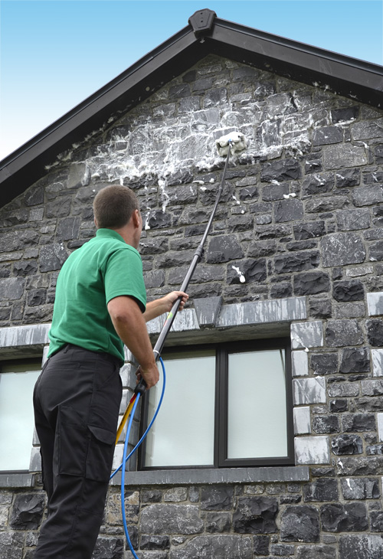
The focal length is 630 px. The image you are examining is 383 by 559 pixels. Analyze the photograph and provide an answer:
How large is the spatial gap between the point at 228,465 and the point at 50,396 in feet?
9.29

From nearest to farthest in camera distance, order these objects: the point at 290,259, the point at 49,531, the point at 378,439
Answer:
the point at 49,531 < the point at 378,439 < the point at 290,259

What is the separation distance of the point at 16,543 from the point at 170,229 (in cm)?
313

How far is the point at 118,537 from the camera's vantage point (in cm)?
500

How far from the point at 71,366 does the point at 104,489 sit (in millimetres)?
558

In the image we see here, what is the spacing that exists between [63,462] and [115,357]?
0.55 metres

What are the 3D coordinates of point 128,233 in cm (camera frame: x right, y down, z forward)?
(-34, -25, 337)

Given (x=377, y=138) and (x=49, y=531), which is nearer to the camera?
(x=49, y=531)

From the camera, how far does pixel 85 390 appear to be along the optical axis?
9.10ft

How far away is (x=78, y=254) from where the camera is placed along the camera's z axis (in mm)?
3203

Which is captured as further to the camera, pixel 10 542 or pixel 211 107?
pixel 211 107

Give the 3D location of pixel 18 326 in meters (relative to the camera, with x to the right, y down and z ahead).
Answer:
(-1.73, 0.47, 6.25)

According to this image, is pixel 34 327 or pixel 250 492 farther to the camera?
pixel 34 327

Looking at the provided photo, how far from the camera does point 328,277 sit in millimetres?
5430

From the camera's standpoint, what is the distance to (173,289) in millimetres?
5902

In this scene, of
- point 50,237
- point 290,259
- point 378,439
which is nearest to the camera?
point 378,439

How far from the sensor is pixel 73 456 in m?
2.64

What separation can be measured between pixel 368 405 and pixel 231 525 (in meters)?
1.40

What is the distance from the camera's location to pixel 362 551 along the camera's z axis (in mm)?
4406

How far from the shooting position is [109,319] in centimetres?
300

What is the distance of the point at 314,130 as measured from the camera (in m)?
6.08

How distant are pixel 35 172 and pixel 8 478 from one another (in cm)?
327

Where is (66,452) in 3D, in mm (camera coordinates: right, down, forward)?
(-529, 733, 2650)
